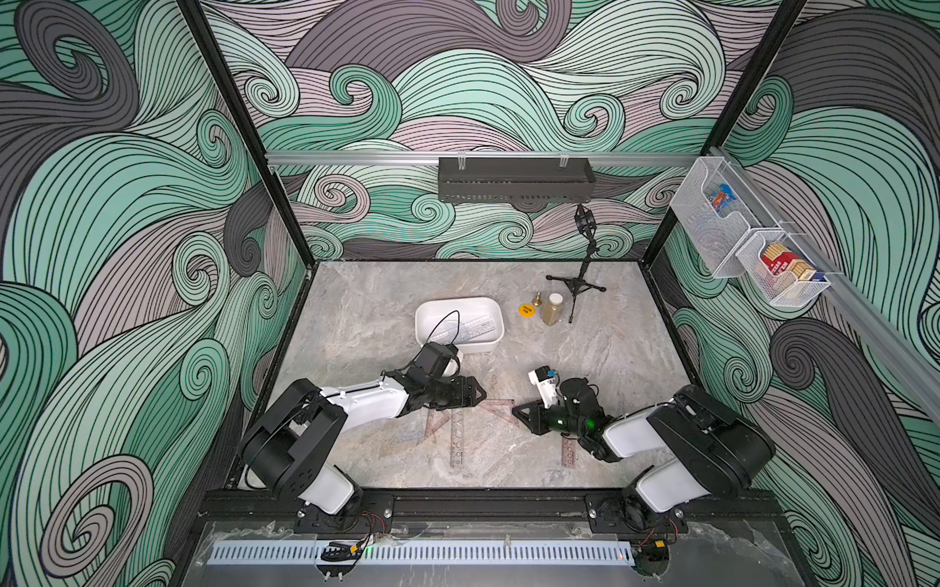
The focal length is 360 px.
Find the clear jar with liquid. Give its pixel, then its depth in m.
(552, 311), 1.005 m
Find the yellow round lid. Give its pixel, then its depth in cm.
(525, 310), 109.9 cm
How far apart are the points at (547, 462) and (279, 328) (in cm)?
84.9
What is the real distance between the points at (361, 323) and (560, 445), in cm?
64.2
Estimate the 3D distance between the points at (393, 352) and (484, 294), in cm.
34.5
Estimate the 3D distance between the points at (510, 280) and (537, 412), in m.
0.51
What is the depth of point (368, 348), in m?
1.03
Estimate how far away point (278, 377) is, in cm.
95.8
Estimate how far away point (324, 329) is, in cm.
105.6
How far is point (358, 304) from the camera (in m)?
1.11
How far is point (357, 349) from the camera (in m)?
1.02
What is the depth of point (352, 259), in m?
1.28
